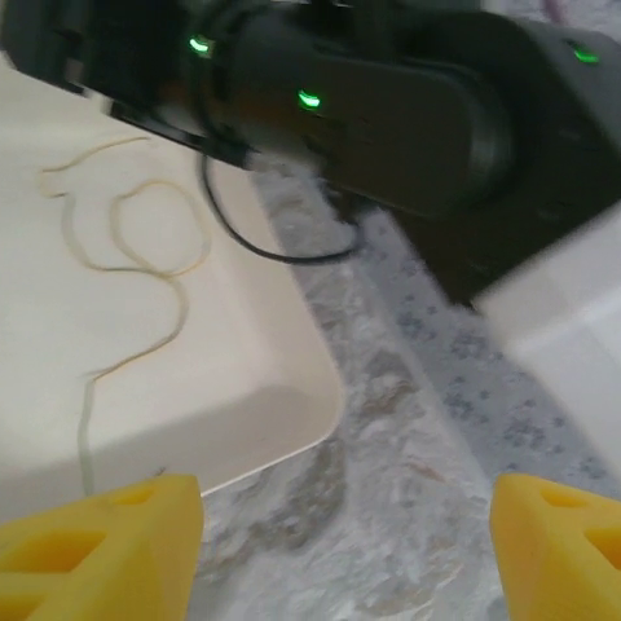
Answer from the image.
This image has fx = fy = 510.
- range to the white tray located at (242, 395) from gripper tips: 35.9 cm.
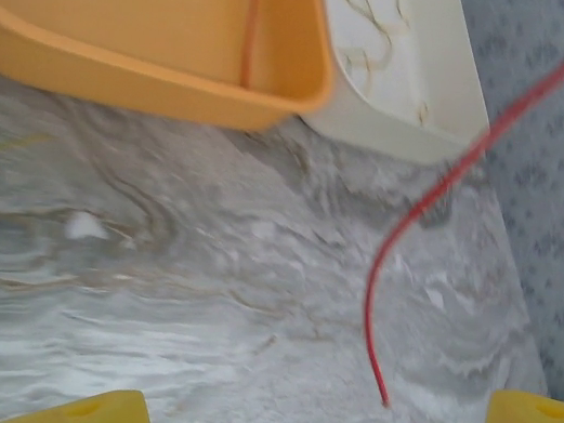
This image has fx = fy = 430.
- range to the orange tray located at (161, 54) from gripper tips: 31.2 cm.
